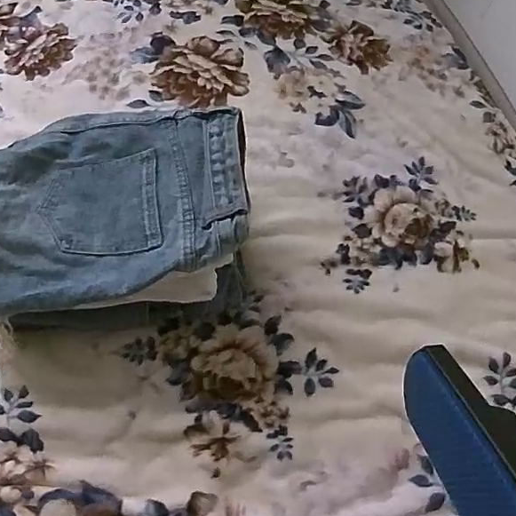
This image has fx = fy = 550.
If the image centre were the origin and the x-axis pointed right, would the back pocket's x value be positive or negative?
negative

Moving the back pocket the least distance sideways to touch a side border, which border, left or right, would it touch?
left

